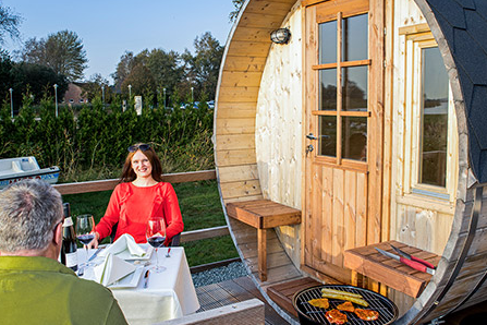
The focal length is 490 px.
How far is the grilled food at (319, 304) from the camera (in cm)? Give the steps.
Opposite edges: (308, 303), (329, 303)
Actual size ≈ 14.7 cm
Apparent size = 329 - 308 = 21 px
Distance = focal length · actual size / apparent size = 490 · 14.7 / 21 = 343.0 cm
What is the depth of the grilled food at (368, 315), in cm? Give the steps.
Opposite edges: (353, 312), (379, 315)
Actual size ≈ 17.3 cm
Apparent size = √((379 - 353)² + (315 - 312)²) = 26 px
Distance = focal length · actual size / apparent size = 490 · 17.3 / 26 = 326.0 cm
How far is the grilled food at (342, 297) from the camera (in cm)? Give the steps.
Opposite edges: (321, 292), (368, 303)
Actual size ≈ 35.0 cm
Apparent size = √((368 - 321)² + (303 - 292)²) = 48 px
Distance = focal length · actual size / apparent size = 490 · 35.0 / 48 = 357.3 cm
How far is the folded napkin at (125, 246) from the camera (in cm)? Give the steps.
Opposite edges: (101, 250), (150, 256)
Actual size ≈ 31.5 cm
Apparent size = √((150 - 101)² + (256 - 250)²) = 49 px
Distance = focal length · actual size / apparent size = 490 · 31.5 / 49 = 315.0 cm
